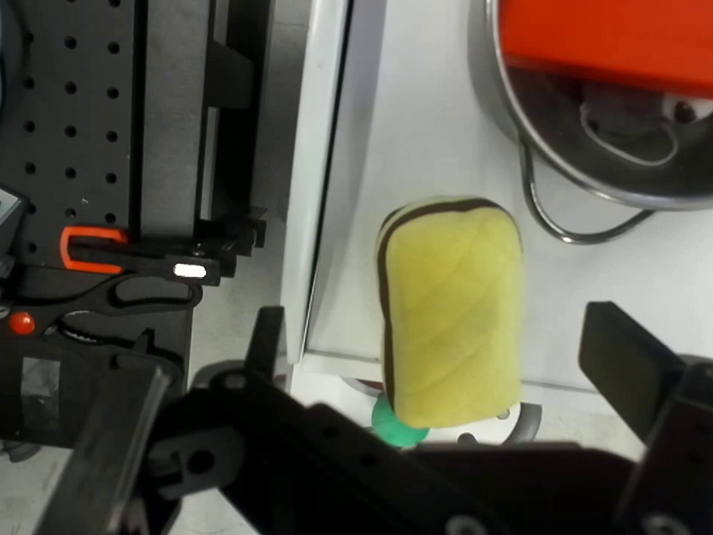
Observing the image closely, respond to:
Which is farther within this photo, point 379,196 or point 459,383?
point 379,196

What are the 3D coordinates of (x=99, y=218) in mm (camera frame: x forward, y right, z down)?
(336, -160, -30)

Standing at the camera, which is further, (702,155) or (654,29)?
(702,155)

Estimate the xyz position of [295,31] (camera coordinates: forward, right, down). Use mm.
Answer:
(918, -104, -398)

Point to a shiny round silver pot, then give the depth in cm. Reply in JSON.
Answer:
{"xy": [670, 196], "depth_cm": 16.5}

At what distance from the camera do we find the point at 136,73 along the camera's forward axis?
319mm

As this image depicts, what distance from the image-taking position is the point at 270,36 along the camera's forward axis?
0.92 meters

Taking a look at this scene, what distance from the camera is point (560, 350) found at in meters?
0.24

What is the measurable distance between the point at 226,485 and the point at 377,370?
0.462ft

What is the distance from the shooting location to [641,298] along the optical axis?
9.07 inches

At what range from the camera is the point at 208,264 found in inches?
12.20

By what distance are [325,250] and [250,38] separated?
2.489ft

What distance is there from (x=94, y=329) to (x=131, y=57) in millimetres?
179

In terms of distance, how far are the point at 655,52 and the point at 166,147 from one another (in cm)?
26.9

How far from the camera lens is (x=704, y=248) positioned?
0.735 ft

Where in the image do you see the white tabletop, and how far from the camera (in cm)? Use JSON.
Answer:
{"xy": [414, 126], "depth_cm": 21.5}

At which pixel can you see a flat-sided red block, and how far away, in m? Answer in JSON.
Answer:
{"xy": [651, 44], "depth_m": 0.161}

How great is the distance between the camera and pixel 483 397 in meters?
0.20

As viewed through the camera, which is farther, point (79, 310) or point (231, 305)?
point (231, 305)

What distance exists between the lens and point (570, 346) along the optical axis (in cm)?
23.6
